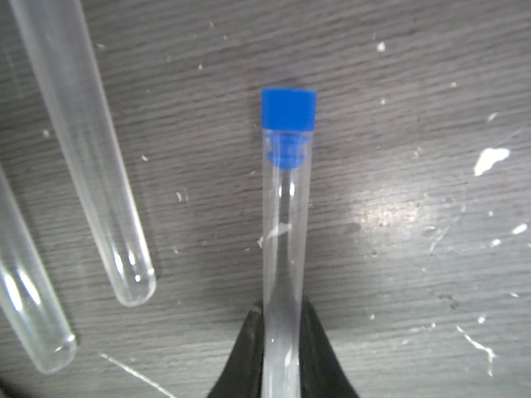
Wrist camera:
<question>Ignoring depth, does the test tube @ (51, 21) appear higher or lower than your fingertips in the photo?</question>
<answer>The test tube @ (51, 21) is higher in the photo.</answer>
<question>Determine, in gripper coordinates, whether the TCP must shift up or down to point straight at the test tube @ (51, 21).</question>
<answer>It's up.</answer>
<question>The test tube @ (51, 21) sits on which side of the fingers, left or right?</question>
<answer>Looks like left.</answer>
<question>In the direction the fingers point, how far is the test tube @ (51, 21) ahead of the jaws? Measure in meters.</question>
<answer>The test tube @ (51, 21) is 0.02 m ahead.</answer>
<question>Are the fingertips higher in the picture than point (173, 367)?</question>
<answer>Yes.</answer>
